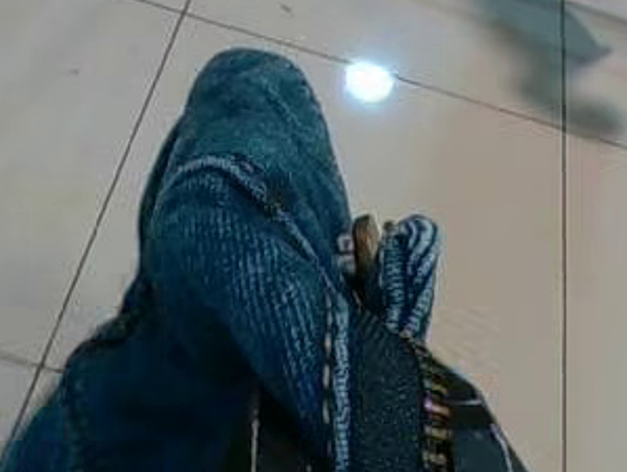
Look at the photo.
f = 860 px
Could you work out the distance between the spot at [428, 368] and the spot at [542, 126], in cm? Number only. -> 115.3
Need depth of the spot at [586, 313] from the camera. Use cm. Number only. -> 101.8
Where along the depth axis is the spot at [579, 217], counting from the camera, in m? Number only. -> 1.106
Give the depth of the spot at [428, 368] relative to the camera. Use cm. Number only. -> 8.2
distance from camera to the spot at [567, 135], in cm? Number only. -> 118.7
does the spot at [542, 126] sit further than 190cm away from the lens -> No.
